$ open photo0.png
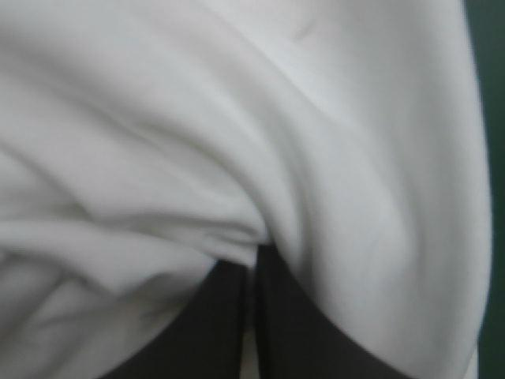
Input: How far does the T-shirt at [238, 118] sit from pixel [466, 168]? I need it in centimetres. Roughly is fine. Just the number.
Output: 7
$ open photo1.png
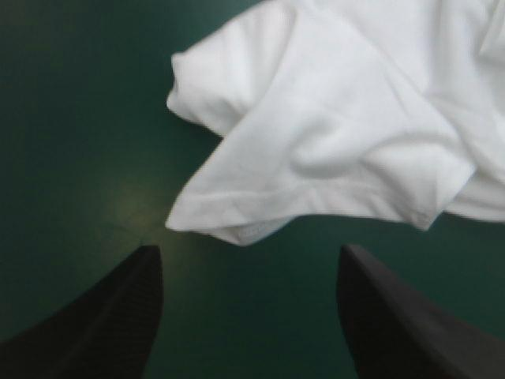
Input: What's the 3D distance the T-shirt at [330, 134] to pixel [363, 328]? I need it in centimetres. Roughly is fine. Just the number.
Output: 14
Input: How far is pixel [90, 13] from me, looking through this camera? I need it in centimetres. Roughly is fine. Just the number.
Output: 23
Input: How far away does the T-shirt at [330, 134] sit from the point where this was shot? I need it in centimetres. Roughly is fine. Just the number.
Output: 22
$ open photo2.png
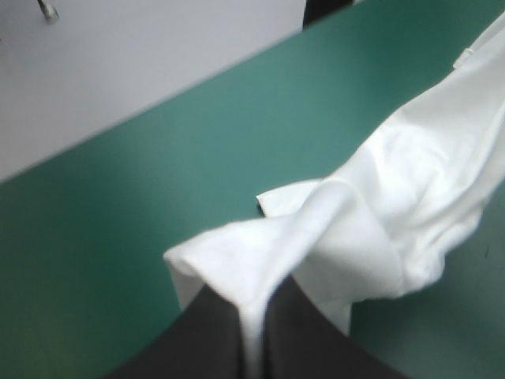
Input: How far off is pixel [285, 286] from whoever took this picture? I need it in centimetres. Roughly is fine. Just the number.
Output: 9
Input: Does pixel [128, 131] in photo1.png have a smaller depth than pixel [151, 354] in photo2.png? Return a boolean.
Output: false
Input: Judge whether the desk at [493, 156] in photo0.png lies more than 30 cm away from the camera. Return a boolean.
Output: false
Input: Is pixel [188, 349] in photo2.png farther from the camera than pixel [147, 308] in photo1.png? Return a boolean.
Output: false
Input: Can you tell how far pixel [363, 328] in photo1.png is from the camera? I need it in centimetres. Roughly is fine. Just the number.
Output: 10
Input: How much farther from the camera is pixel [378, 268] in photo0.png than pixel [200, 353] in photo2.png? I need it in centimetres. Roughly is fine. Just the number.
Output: 5
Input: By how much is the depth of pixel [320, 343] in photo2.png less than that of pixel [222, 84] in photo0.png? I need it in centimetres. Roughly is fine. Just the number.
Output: 3
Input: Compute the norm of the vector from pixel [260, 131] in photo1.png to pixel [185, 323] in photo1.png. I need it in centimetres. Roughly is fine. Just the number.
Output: 14
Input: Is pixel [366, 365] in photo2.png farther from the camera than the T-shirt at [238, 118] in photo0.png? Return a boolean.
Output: false
